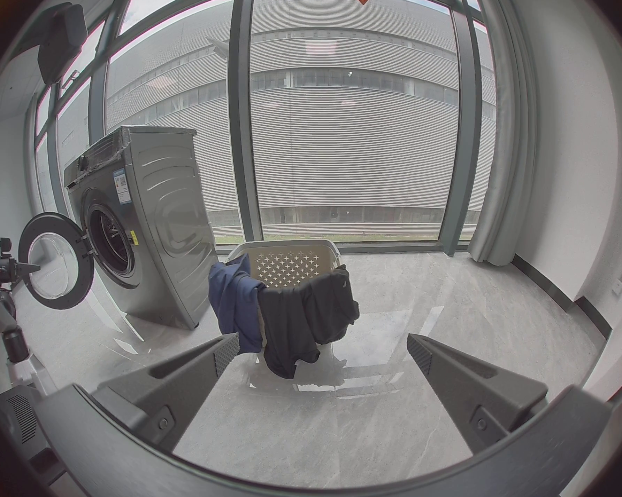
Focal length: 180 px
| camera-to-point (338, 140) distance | 1030 millimetres |
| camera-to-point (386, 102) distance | 891 millimetres |
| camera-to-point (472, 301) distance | 782 millimetres |
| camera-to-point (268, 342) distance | 541 millimetres |
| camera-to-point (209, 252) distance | 875 millimetres |
